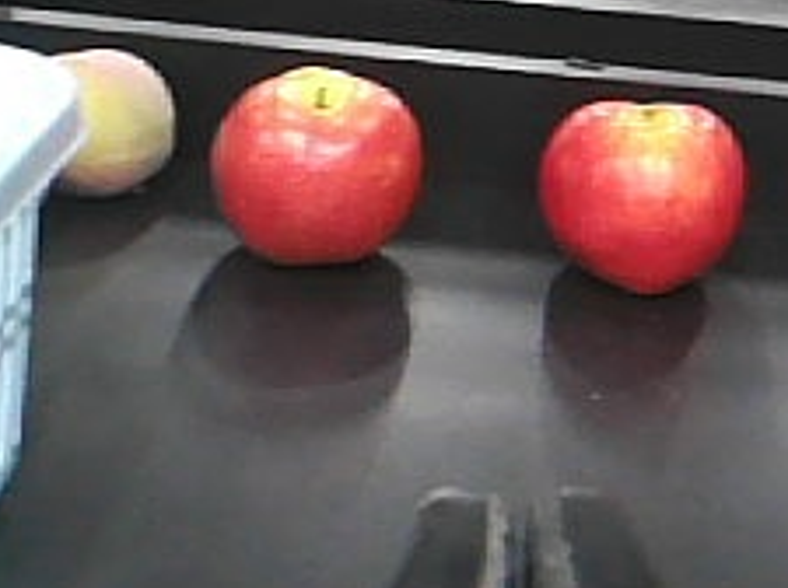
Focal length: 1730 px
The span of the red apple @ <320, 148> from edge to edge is 9.8 centimetres.
